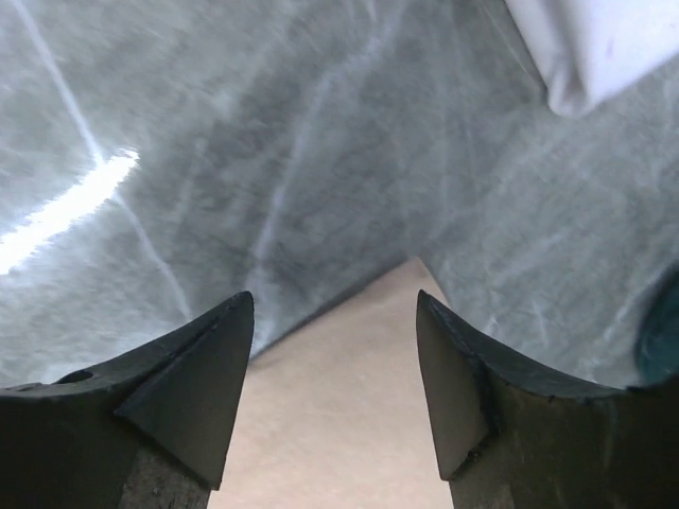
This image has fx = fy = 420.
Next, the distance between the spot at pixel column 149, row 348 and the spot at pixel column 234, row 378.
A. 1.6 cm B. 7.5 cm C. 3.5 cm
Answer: C.
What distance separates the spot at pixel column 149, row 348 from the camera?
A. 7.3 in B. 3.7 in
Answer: B.
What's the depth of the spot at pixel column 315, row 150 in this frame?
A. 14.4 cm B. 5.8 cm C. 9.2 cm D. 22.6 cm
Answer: A.
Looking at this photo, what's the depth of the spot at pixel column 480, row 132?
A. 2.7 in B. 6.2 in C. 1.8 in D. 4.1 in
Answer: B.
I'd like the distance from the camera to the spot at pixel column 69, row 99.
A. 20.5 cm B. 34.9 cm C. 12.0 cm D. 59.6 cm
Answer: C.
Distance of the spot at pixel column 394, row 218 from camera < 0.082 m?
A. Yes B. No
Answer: B.
